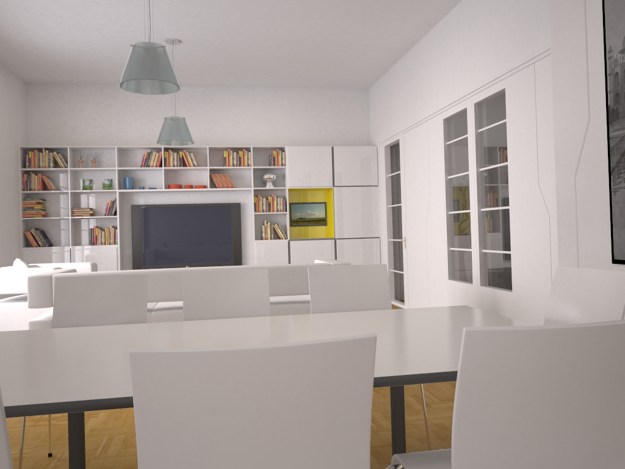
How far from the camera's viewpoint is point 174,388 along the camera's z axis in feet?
3.32

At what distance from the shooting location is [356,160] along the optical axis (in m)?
8.66

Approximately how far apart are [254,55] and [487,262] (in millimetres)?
4100

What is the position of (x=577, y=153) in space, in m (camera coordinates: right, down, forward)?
(1.80, -0.47, 3.68)

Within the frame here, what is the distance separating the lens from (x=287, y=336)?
213 cm

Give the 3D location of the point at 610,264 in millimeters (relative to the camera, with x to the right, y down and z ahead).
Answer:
(1870, 257, 3400)

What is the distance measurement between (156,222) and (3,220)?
2043 millimetres

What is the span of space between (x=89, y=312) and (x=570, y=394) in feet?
7.99

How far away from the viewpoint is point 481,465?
118cm

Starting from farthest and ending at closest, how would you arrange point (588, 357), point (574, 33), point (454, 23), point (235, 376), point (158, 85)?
point (454, 23) > point (158, 85) > point (574, 33) > point (588, 357) > point (235, 376)

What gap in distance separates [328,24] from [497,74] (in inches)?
85.1

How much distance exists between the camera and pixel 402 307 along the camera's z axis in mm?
7724

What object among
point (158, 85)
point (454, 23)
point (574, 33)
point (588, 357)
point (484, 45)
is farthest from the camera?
point (454, 23)

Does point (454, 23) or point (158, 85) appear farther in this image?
point (454, 23)

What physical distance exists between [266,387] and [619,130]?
10.1ft

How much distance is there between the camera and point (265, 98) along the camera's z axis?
8.82 metres

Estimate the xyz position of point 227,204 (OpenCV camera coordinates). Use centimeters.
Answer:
(-133, -30, 851)

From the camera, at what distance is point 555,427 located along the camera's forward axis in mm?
1186

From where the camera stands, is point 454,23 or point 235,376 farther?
point 454,23

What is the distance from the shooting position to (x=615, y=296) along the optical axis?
7.08 feet

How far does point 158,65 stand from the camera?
3925mm

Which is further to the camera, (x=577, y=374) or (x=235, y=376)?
(x=577, y=374)

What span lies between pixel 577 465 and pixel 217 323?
65.0 inches
